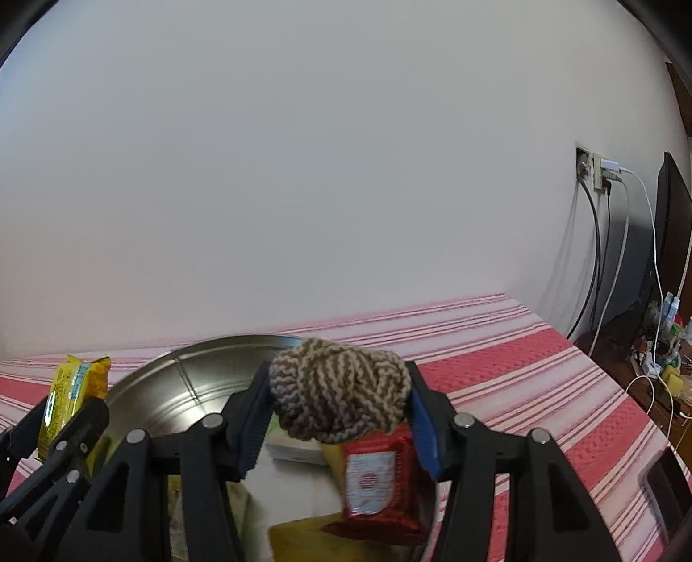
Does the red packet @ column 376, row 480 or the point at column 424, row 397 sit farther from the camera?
the red packet @ column 376, row 480
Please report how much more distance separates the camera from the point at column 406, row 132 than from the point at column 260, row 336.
2.8 inches
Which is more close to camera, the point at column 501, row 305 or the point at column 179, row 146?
the point at column 179, row 146
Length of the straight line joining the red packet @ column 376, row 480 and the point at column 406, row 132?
14.6 inches
